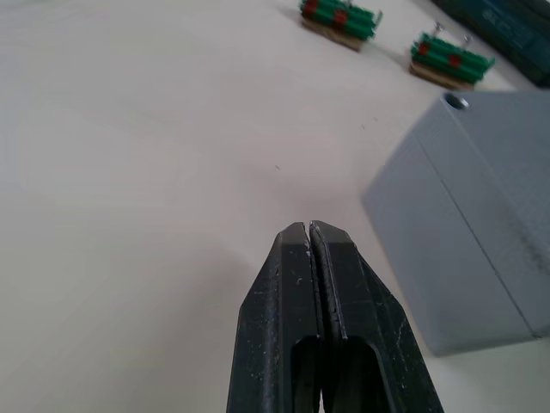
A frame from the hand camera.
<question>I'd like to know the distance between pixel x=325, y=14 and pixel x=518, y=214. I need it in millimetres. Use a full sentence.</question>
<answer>In the real scene, pixel x=325, y=14 and pixel x=518, y=214 are separated by 172 mm, point to point.</answer>
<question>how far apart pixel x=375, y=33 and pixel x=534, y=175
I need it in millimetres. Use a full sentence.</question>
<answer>From pixel x=375, y=33 to pixel x=534, y=175 it is 153 mm.</answer>
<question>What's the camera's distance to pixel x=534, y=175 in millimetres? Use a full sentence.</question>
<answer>Seen from the camera, pixel x=534, y=175 lies at a depth of 100 mm.</answer>
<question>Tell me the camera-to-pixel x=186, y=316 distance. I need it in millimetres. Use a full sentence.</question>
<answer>Pixel x=186, y=316 lies at roughly 101 mm from the camera.</answer>
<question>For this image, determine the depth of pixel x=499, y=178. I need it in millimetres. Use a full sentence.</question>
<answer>Pixel x=499, y=178 sits 96 mm from the camera.</answer>
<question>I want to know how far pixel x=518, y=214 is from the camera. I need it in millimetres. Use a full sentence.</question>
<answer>The distance between the lens and pixel x=518, y=214 is 87 mm.</answer>
